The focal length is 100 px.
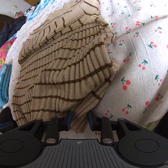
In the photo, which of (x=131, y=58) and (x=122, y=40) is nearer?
(x=131, y=58)

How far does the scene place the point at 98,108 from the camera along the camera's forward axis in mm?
139

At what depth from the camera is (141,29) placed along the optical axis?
11.5 centimetres

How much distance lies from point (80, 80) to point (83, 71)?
0.012m

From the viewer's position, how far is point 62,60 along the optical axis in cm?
17.9

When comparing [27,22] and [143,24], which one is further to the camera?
[27,22]

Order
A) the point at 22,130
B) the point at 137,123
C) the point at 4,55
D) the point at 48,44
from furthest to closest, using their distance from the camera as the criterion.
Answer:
the point at 4,55 → the point at 48,44 → the point at 137,123 → the point at 22,130

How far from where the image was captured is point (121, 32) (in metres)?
0.157

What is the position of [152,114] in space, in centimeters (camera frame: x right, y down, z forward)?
(8.4, 3.5, 9.2)

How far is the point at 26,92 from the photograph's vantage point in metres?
0.235

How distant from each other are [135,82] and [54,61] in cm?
15.1

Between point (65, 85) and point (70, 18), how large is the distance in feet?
0.629

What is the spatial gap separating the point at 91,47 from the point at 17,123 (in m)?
0.256

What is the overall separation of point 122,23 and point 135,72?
0.118m

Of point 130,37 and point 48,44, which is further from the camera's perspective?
point 48,44

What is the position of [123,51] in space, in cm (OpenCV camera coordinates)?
(6.2, -5.2, 13.8)

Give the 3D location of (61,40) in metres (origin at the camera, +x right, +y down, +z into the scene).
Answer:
(-0.057, -0.112, 0.224)

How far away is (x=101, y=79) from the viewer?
0.405 feet

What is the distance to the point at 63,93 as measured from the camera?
0.489 feet

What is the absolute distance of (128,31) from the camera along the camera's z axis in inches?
5.79

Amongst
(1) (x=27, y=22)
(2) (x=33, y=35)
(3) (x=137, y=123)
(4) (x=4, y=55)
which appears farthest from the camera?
(1) (x=27, y=22)

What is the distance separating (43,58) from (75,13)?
0.157 m

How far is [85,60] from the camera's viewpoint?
0.131 m
